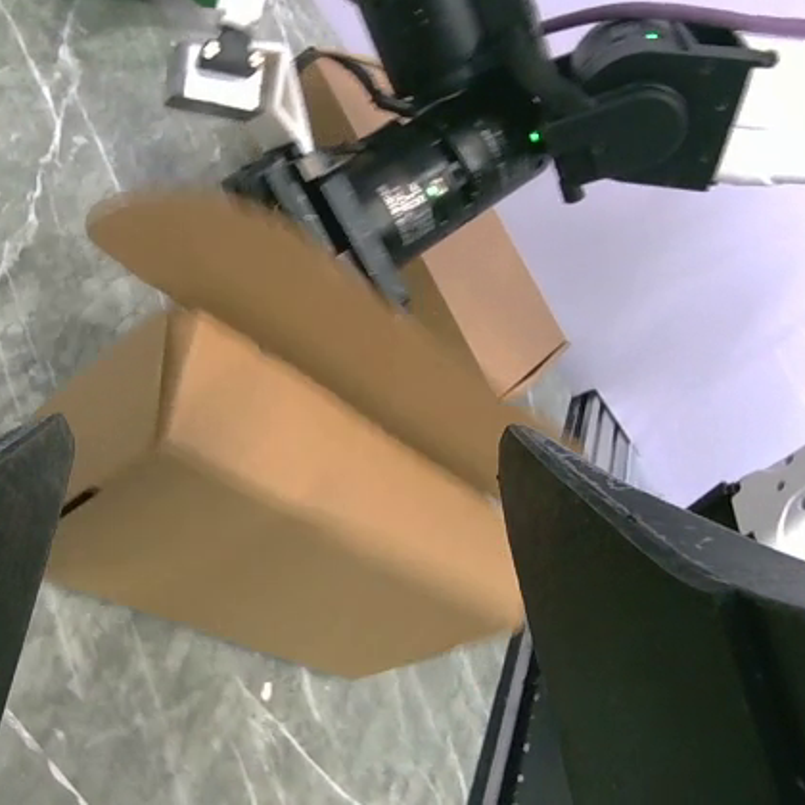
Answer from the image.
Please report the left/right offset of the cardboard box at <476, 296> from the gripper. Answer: 11.5 cm to the right, roughly.
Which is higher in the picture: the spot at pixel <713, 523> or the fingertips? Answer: The fingertips are higher in the picture.
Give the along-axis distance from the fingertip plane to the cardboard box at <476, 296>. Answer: Estimated 27.1 cm.
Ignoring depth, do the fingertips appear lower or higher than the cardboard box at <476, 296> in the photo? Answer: In the photo, the fingertips appear lower than the cardboard box at <476, 296>.
